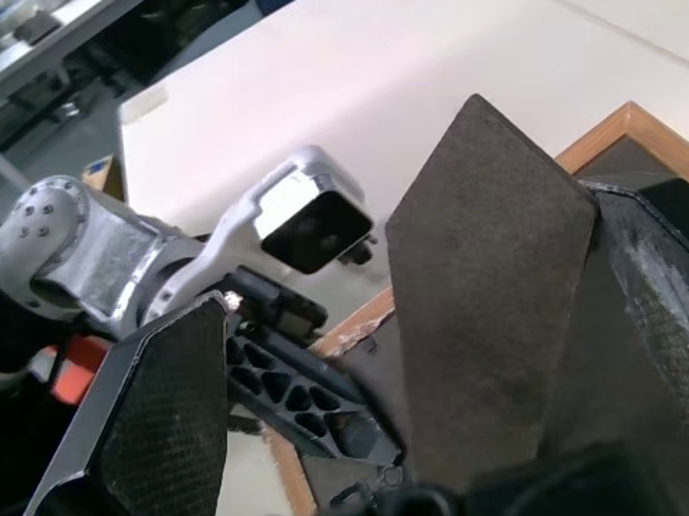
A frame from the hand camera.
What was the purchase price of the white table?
The photo cannot show that.

how far apart the spot at 492,272 and point 469,128
About 2.8 centimetres

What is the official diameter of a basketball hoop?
18 inches (about 46 cm).

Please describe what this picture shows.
The picture shows a grey and black robotic arm beside a white table, with a wood-edged board and a dark, flat, angular piece in view, and black gripper parts at the edges of the frame.

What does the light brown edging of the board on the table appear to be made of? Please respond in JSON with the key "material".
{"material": "wood"}

